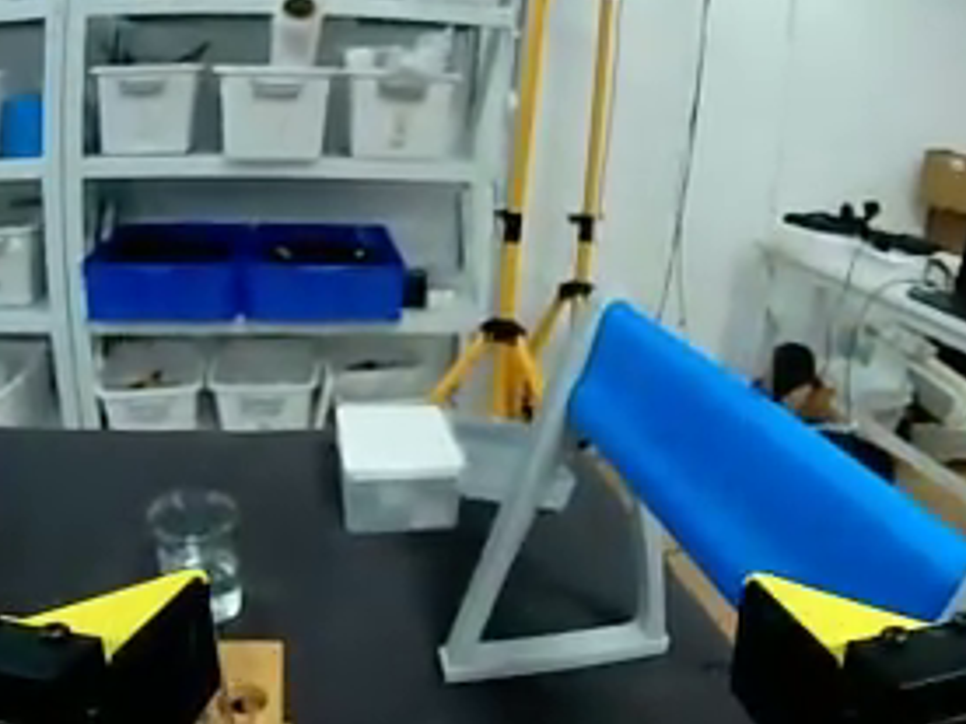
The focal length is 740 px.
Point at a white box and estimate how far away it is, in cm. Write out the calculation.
Pixel: (400, 449)
Edges: (341, 470), (463, 470)
Apparent span = 463 − 341 = 122 px
Physical span ≈ 10.4 cm
Depth = focal length × physical span / apparent span = 740 × 10.4 / 122 = 63.1 cm
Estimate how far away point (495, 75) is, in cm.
214.9
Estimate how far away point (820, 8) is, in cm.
256.6
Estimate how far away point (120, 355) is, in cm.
208.3
